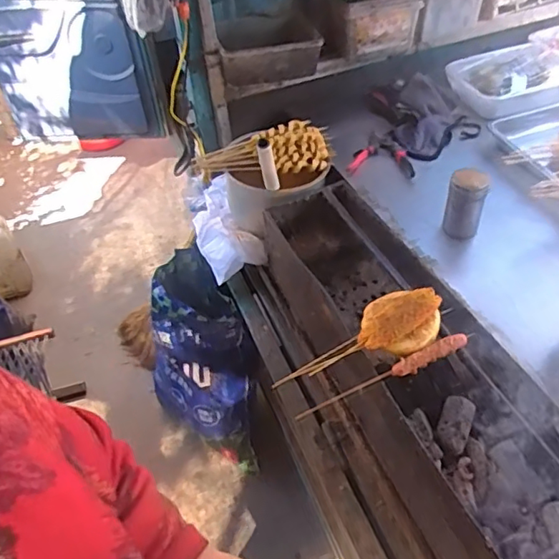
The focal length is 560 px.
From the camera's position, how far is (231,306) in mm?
1313

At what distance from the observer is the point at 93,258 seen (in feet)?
6.91

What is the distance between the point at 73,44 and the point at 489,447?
175.3 centimetres

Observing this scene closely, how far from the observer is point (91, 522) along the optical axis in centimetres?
23.0

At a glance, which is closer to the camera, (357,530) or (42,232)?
(357,530)

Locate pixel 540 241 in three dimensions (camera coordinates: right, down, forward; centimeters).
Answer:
(52.0, -7.6, 112.0)

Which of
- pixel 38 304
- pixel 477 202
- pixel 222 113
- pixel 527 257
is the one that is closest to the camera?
pixel 477 202

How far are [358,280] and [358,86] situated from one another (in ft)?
1.58

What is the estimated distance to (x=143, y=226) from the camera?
222.0 centimetres

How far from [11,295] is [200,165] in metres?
1.09

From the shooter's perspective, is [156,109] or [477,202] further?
[156,109]

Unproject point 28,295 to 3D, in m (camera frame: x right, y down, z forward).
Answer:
(-0.888, 0.058, 1.965)

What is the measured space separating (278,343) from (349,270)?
27.7 cm

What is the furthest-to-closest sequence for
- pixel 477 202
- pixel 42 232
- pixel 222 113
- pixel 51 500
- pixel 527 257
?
pixel 42 232
pixel 222 113
pixel 527 257
pixel 477 202
pixel 51 500

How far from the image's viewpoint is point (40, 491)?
0.693 feet

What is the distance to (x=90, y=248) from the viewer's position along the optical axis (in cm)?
213.5

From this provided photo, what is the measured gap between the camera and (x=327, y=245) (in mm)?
1127

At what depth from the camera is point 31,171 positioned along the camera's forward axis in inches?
95.73

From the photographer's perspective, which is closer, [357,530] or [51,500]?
[51,500]

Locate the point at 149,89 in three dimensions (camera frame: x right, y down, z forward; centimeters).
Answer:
(-46.5, -68.0, 197.3)

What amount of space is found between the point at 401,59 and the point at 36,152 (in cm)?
186.0

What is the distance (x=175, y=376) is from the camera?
146.1cm

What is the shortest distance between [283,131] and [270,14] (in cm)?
29.8
